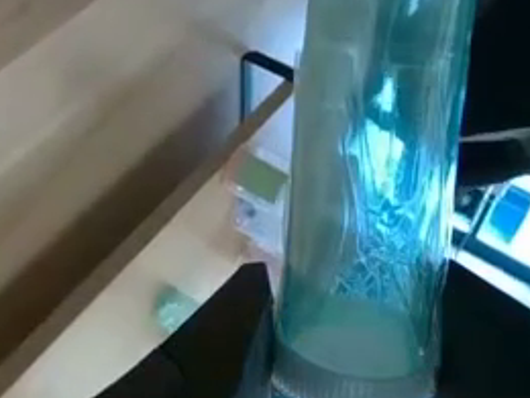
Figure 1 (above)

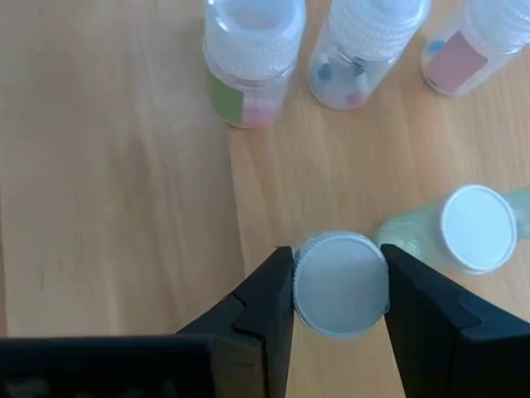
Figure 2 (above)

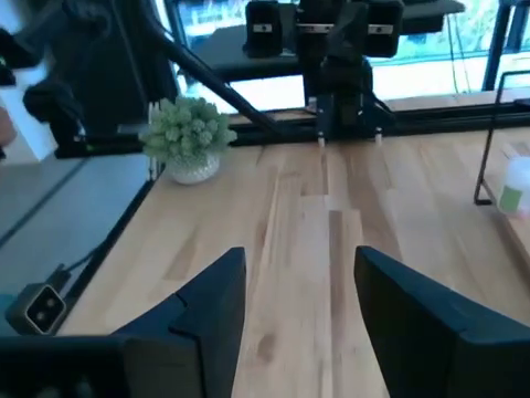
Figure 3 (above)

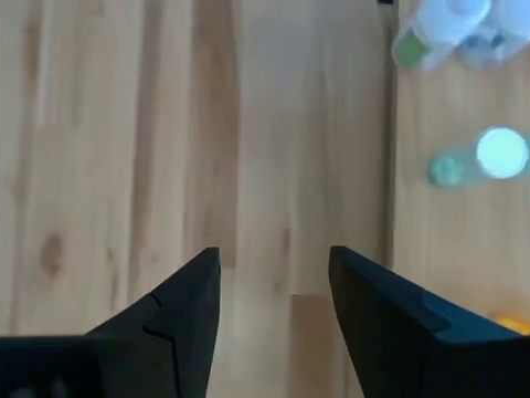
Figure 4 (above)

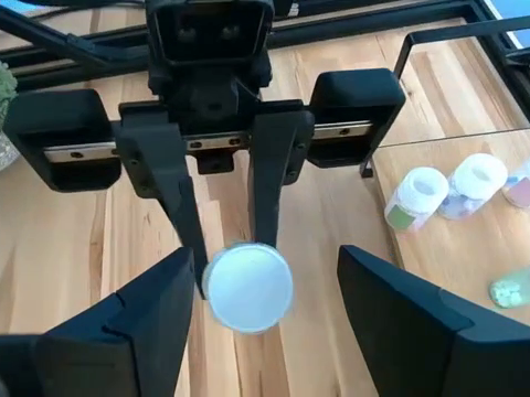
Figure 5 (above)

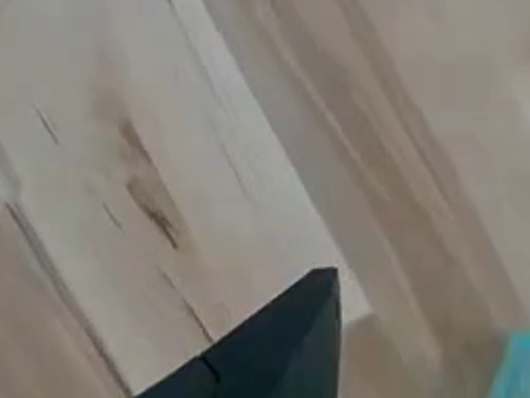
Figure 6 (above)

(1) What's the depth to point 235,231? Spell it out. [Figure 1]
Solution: Forty-five centimetres.
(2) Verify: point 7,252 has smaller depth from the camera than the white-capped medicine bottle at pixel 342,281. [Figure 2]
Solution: No.
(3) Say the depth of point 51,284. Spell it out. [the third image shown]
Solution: Forty-two centimetres.
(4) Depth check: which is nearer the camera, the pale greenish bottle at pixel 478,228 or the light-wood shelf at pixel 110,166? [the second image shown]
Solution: The pale greenish bottle.
